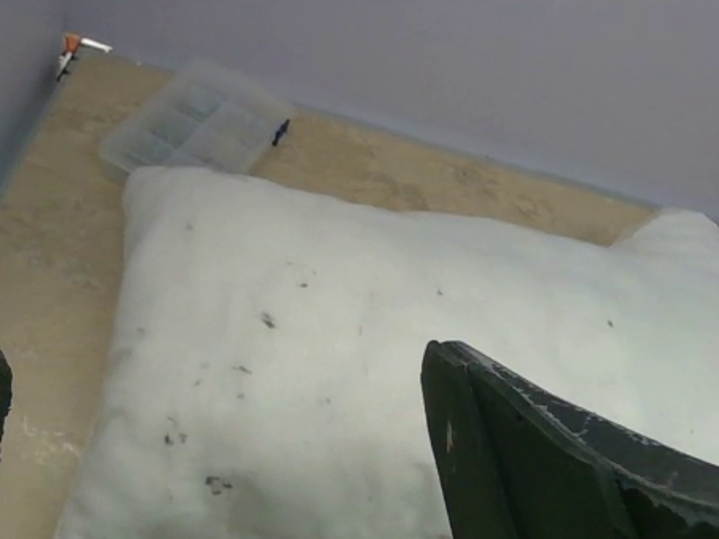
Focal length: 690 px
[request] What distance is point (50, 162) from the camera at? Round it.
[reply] Around 26 inches.
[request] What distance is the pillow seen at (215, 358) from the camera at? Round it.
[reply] Around 17 inches.
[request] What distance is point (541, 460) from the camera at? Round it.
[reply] Around 4 inches.
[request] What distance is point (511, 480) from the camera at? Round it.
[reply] Around 4 inches.
